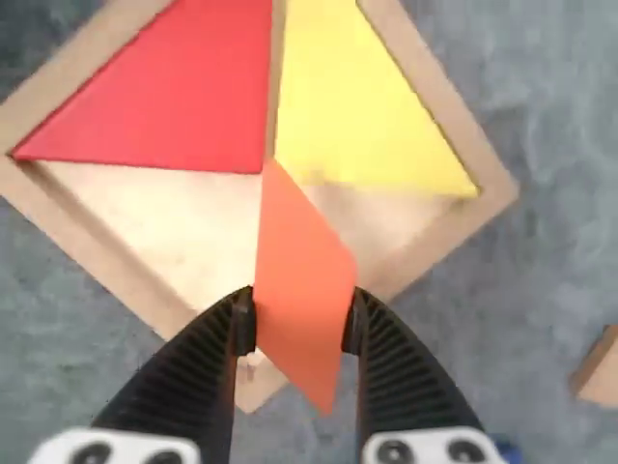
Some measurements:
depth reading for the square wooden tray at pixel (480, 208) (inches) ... 6
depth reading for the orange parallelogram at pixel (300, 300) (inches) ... 5
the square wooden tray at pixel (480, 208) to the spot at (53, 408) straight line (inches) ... 7
